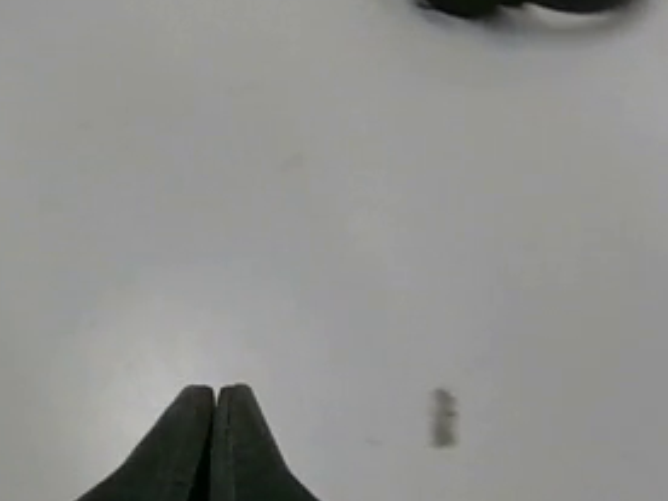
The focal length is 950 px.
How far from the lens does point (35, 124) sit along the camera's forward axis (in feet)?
1.852

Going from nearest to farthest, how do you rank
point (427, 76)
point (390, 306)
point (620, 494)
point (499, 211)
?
point (620, 494), point (390, 306), point (499, 211), point (427, 76)

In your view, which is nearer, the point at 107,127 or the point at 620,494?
the point at 620,494

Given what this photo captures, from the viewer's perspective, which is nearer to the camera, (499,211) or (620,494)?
(620,494)

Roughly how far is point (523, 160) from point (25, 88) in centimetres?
30.4

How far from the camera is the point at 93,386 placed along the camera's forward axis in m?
0.473

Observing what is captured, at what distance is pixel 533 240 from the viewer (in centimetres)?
52.3

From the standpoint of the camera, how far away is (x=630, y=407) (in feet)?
1.547

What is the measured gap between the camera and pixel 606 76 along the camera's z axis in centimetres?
58.7

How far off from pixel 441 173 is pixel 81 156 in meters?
0.209

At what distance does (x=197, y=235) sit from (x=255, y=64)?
0.130 m

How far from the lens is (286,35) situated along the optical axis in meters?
0.604

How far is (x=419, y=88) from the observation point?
1.904 ft

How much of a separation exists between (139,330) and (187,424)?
380 mm

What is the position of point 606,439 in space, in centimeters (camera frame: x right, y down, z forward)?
(12.9, 9.0, 46.3)

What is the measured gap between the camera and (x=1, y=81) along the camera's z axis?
1.912ft

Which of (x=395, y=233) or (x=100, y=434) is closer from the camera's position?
(x=100, y=434)

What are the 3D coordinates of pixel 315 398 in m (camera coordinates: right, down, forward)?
(-0.010, 0.073, 0.472)

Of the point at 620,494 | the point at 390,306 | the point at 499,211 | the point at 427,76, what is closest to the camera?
the point at 620,494

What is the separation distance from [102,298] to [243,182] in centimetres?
10.5

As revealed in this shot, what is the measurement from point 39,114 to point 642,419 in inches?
14.94

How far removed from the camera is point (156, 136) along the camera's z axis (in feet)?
1.834

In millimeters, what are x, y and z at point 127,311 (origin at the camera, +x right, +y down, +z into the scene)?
(-110, 32, 496)
